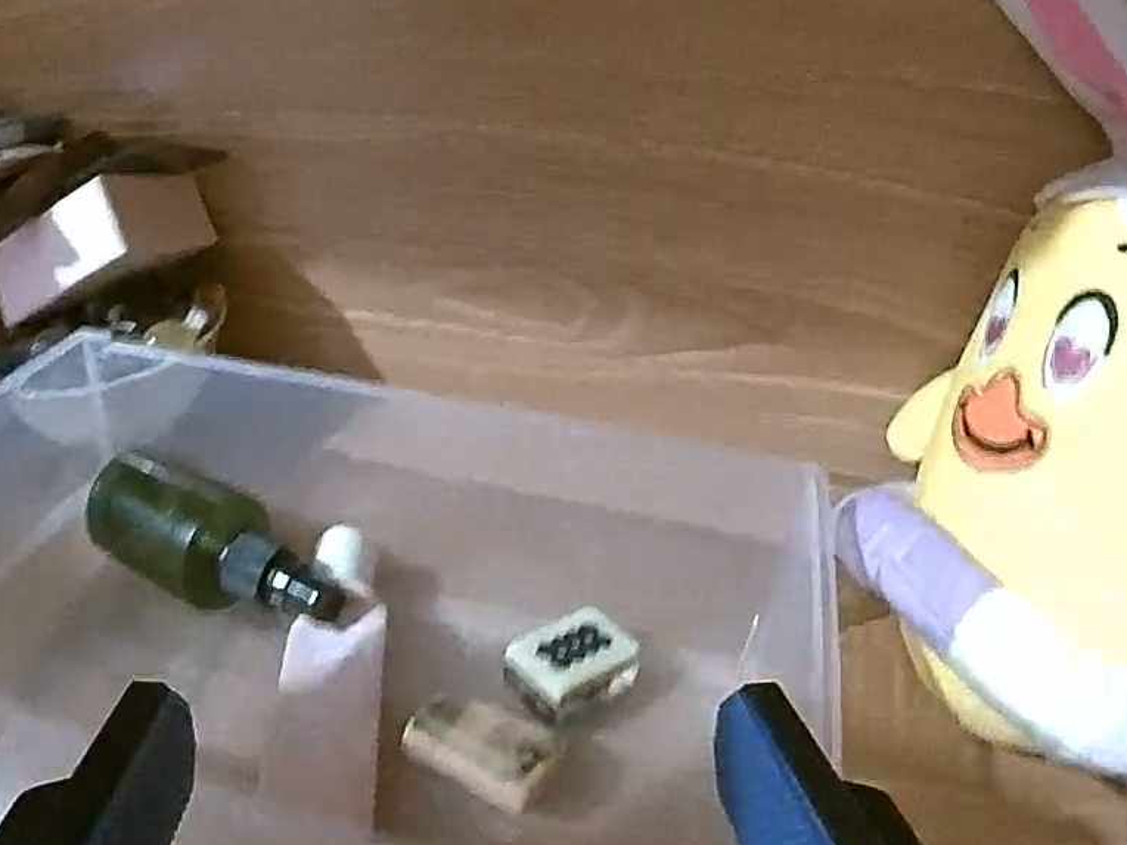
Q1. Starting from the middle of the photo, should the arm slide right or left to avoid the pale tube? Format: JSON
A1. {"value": "right"}

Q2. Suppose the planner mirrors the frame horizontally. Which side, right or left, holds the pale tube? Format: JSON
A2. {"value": "right"}

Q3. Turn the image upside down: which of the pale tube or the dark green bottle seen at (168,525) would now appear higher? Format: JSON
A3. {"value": "the pale tube"}

